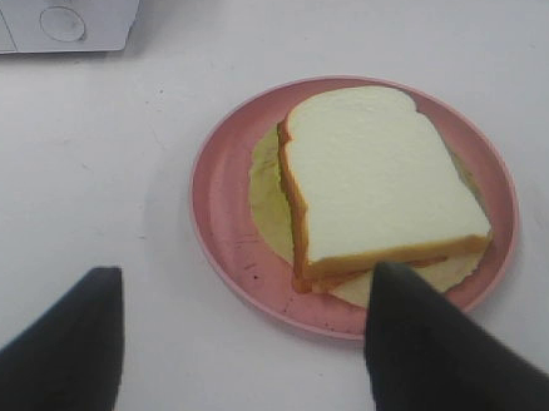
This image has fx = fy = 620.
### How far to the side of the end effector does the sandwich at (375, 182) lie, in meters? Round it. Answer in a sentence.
The lateral shift required before the jaws line up with the sandwich at (375, 182) is 0.08 metres right.

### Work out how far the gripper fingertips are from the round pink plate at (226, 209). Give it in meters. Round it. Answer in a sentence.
The round pink plate at (226, 209) sits 0.31 metres from the gripper's fingertips.

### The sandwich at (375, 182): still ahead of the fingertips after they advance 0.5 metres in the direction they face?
No

